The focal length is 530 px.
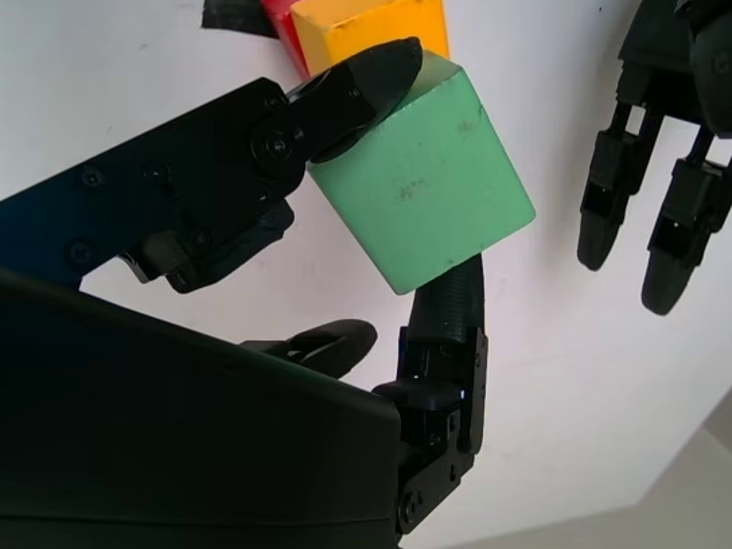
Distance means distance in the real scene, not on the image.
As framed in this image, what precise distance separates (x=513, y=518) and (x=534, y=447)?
149 mm

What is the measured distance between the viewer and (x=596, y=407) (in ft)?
1.911

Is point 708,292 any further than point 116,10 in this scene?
Yes

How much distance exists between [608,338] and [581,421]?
0.412 ft

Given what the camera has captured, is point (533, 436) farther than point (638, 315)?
Yes

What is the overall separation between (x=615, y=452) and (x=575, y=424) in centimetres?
12.1

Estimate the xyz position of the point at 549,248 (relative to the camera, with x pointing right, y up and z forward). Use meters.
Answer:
(0.145, 0.021, 0.420)

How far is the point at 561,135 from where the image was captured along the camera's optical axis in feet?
1.181

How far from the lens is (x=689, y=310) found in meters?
0.533

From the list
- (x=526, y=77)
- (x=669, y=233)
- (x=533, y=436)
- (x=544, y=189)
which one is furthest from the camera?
(x=533, y=436)

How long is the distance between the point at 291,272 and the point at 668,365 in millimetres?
455

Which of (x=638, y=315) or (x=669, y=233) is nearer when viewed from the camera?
(x=669, y=233)

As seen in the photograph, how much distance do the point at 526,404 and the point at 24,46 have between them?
1.626ft

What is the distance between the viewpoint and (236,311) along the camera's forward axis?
0.351 m

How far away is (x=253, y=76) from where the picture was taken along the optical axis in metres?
0.271

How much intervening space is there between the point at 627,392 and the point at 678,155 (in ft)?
0.948

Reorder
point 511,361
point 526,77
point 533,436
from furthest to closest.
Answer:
point 533,436, point 511,361, point 526,77

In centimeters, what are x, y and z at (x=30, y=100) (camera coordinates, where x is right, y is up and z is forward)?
(-15.8, 8.2, 24.3)

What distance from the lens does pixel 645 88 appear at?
0.879 ft

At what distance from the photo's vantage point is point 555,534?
73.5 cm

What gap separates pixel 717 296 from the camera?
0.535m

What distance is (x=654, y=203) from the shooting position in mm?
429

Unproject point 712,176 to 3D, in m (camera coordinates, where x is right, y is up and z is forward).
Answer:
(0.159, 0.045, 0.244)
